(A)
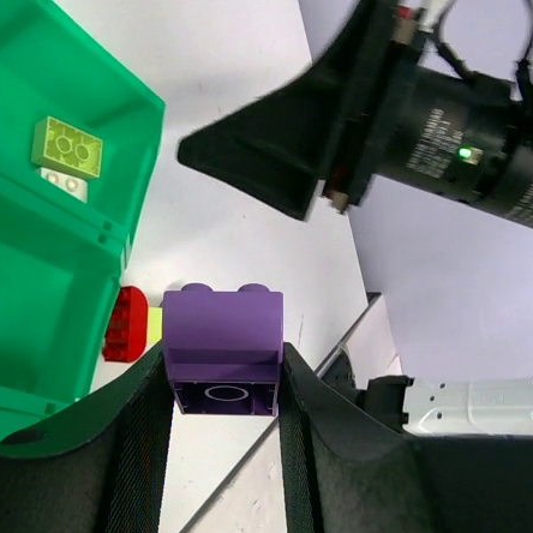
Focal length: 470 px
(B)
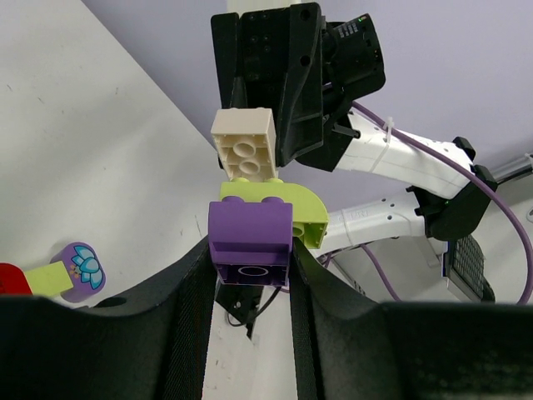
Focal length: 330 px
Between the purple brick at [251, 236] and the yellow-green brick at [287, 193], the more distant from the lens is the yellow-green brick.
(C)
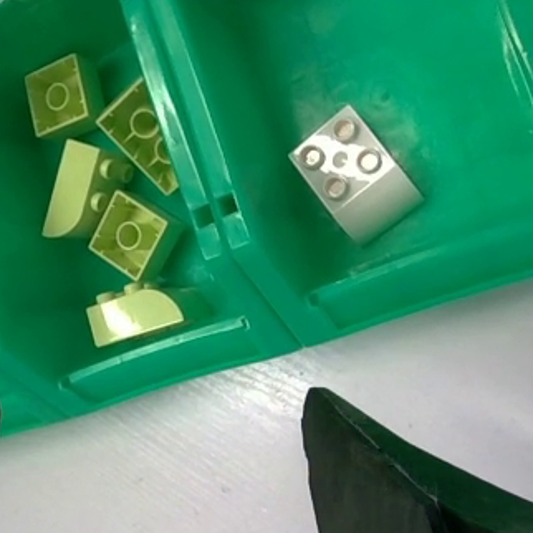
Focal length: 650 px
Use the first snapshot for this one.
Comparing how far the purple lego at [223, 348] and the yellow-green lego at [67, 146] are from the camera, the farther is the yellow-green lego.
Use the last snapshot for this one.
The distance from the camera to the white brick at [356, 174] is 10 in.
